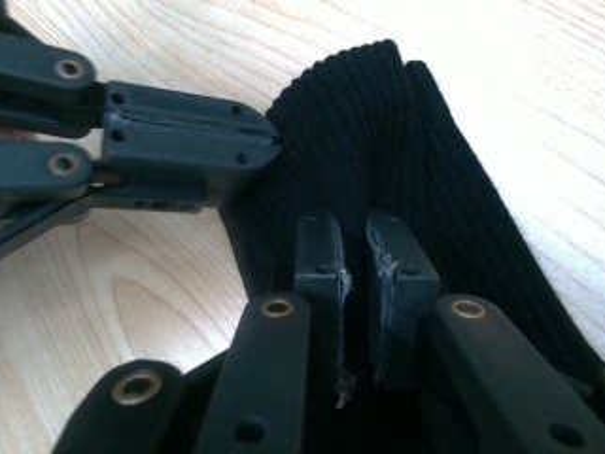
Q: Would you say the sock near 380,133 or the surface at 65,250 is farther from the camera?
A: the surface at 65,250
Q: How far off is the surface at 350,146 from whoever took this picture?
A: roughly 10 cm
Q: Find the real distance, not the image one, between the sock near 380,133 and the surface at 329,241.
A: roughly 3 cm
